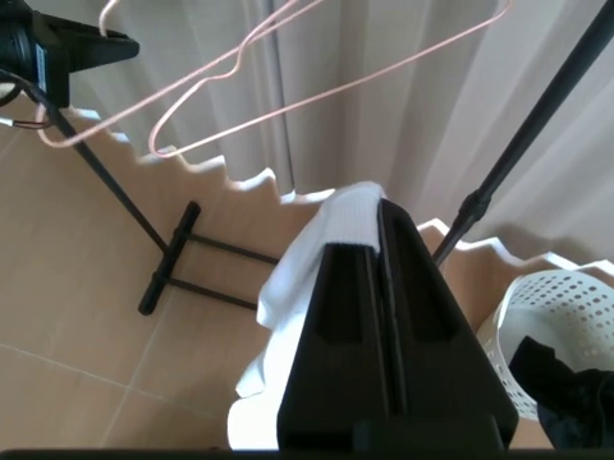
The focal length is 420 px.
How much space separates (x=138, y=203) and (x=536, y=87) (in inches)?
50.52

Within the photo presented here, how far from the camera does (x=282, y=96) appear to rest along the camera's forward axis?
101.8 cm

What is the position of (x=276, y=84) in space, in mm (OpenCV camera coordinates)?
(-68, -340, 981)

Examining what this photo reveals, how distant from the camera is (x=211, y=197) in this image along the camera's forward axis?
151.1 centimetres

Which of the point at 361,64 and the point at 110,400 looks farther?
the point at 110,400

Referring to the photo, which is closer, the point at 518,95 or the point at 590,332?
the point at 518,95

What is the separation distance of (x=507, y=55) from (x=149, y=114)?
42.60 inches

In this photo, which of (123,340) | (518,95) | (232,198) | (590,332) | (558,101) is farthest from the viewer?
(232,198)

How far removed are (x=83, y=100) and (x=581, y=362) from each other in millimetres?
1865

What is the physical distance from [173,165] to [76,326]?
626 mm

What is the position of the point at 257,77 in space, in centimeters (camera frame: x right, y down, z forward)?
(-11.9, -37.7, 103.4)

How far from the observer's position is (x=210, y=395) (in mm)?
1245

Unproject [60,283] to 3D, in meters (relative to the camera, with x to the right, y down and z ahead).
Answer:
(-0.790, 0.171, 1.397)

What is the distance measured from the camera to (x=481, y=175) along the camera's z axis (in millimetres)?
1125

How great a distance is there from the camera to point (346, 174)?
4.326 feet

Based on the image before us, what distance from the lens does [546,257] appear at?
1.34 metres

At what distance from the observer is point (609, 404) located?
870 millimetres

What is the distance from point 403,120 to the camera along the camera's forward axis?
1.06m

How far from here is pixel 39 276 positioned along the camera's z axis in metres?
1.41

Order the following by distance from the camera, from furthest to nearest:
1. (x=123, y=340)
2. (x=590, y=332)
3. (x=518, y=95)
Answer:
(x=123, y=340) → (x=590, y=332) → (x=518, y=95)

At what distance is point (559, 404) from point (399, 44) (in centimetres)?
88.5

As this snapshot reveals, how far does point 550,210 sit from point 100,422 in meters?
1.42

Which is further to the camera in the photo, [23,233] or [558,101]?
[23,233]
